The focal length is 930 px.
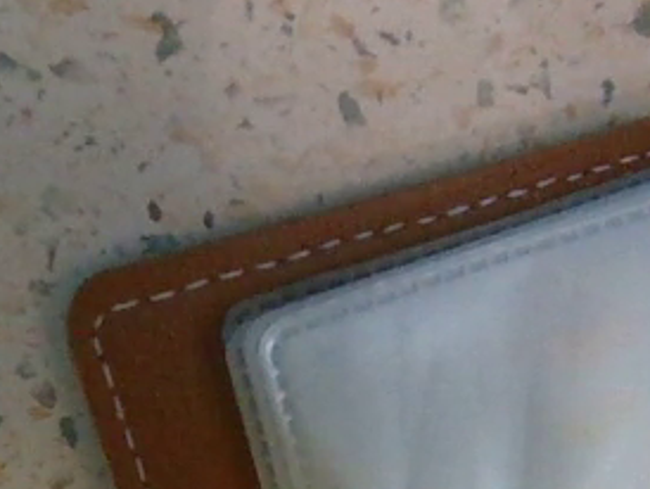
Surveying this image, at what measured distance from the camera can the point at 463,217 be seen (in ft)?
0.283

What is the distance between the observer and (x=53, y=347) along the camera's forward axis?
80 mm

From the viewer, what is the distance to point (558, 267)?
8.2cm

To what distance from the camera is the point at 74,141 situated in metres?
0.078

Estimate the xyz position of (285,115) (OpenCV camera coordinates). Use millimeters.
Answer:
(-3, -11, 83)

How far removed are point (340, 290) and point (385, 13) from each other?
0.081ft

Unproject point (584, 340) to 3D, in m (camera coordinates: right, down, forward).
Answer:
(0.023, 0.009, 0.083)

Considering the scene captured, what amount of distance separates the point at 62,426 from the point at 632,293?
0.172 feet

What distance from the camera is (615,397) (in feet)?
0.278

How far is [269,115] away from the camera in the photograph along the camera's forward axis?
82mm

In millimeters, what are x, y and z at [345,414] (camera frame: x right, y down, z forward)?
(2, 15, 78)

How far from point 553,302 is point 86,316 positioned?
0.133 ft

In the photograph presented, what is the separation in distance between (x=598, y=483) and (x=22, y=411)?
0.054 metres

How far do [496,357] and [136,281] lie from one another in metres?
0.032

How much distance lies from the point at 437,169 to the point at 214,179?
21 millimetres

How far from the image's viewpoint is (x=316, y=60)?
0.271 feet

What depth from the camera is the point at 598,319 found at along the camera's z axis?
83 millimetres

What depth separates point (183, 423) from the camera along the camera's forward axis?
0.079 m
